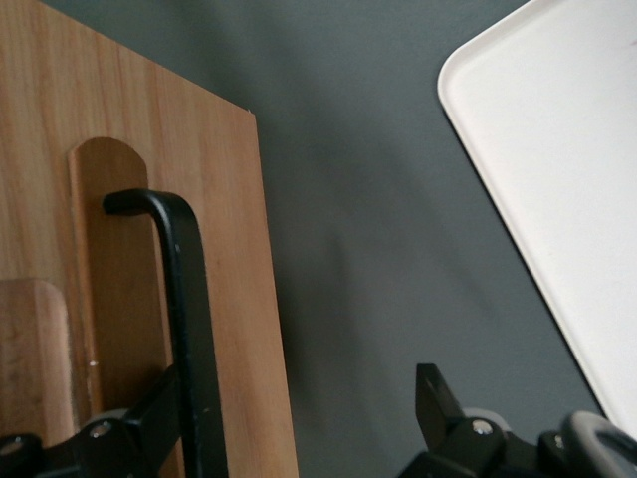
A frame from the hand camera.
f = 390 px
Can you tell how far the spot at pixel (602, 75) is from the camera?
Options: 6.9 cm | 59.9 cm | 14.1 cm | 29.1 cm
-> 29.1 cm
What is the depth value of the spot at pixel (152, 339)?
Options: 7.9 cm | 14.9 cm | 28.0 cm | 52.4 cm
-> 14.9 cm
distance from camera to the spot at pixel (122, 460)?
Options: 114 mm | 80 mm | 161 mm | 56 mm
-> 80 mm
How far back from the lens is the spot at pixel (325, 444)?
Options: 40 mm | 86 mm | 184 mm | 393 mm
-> 393 mm
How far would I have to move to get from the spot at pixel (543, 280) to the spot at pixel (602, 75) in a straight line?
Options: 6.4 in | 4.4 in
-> 6.4 in
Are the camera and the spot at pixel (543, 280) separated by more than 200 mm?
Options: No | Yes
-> Yes
